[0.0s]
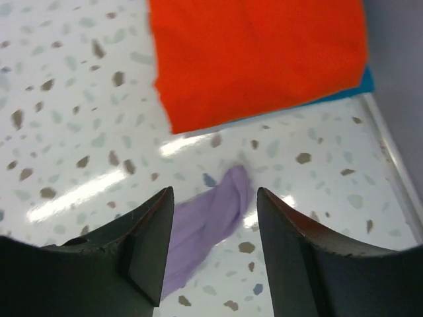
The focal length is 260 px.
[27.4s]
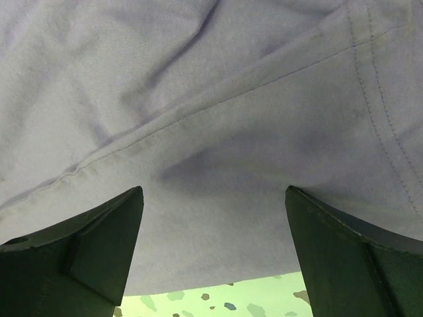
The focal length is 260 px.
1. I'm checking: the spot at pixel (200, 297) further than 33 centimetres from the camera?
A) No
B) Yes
A
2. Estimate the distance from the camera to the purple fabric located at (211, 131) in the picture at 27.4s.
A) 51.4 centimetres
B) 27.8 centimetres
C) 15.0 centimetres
C
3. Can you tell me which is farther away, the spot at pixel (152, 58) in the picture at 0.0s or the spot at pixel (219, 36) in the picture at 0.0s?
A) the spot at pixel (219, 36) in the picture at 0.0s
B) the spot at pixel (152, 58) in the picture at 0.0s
B
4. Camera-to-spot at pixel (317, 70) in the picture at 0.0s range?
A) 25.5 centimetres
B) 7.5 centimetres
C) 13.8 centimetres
A
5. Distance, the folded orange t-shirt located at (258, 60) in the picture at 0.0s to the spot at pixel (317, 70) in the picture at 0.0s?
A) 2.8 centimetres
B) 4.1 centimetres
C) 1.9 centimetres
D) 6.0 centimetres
D
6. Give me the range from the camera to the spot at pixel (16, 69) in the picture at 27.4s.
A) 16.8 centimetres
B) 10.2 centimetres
A
